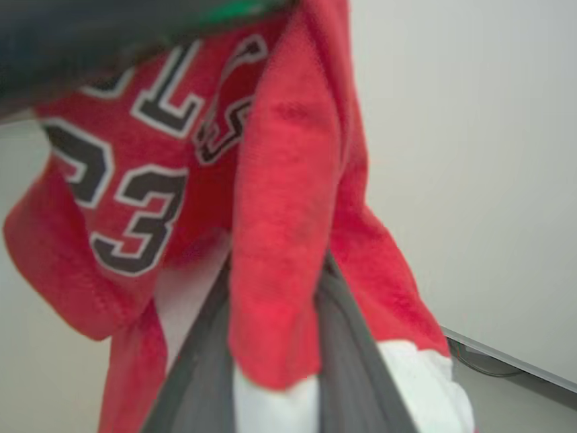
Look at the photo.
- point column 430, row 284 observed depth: 66 cm
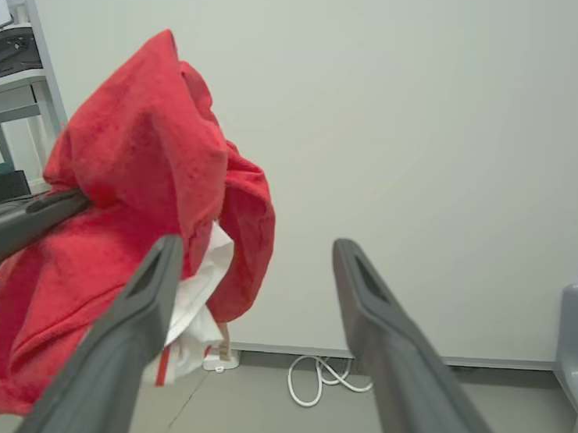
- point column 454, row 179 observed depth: 66 cm
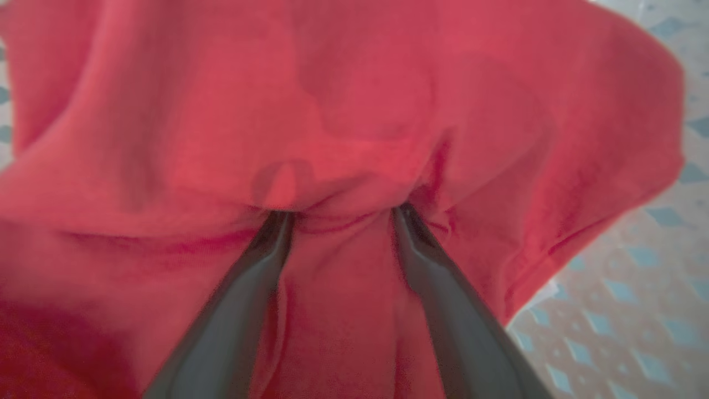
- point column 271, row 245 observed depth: 8 cm
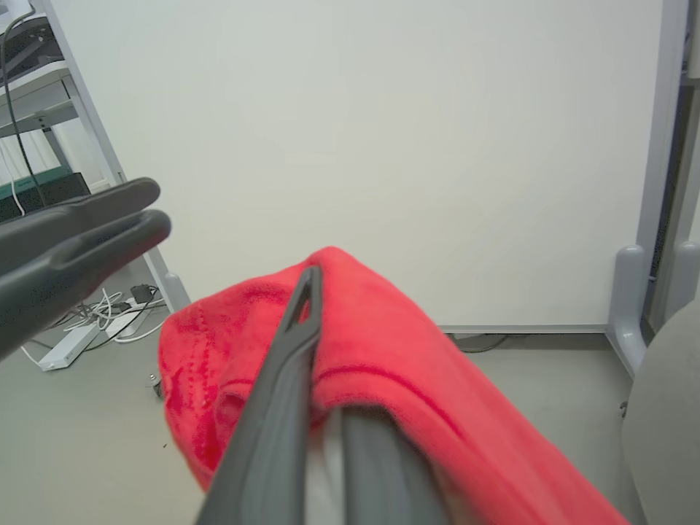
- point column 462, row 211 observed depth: 64 cm
